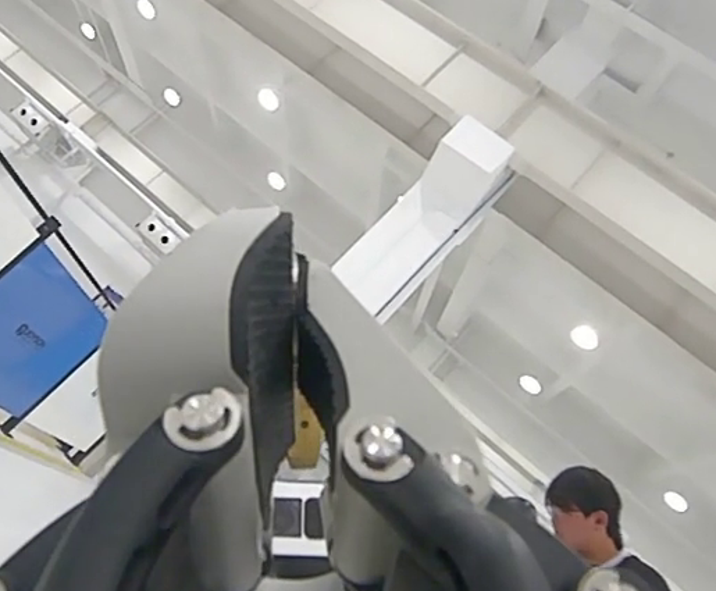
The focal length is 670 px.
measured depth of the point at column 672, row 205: 13.1 feet
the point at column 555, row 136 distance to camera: 13.5 feet
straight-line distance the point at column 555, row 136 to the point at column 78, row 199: 16.7 feet
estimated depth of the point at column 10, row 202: 10.2 feet
